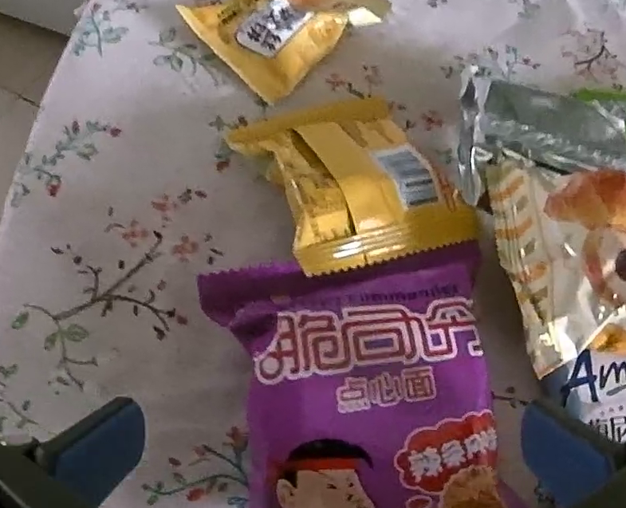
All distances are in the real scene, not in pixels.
pixel column 429, row 128 to pixel column 517, row 221 dist: 7.6 centimeters.
pixel column 449, row 441 depth value: 15.6 centimeters.
depth difference (pixel column 429, row 128 farther than pixel column 517, row 221): 6.1 centimeters.
pixel column 588, row 184 z-depth: 17.9 centimeters.
farther from lens, pixel column 198, row 377 or pixel column 453, row 36: Pixel column 453, row 36.
